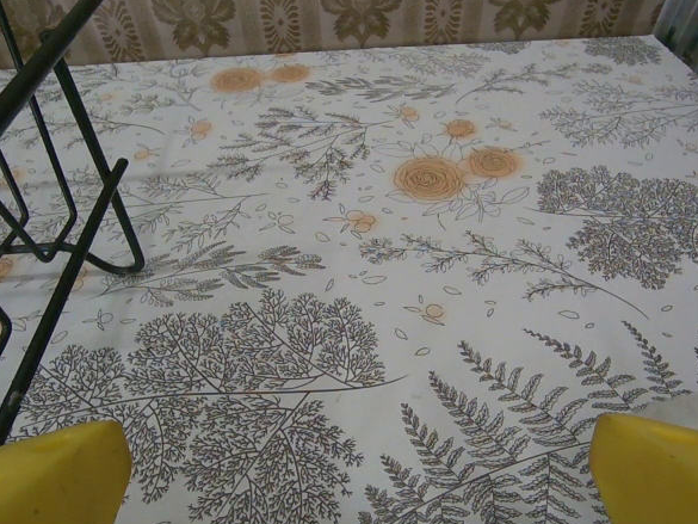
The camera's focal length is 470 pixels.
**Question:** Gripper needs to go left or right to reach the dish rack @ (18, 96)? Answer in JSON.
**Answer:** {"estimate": "left"}

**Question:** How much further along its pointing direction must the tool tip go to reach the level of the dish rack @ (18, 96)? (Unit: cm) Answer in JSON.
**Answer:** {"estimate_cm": 5.2}

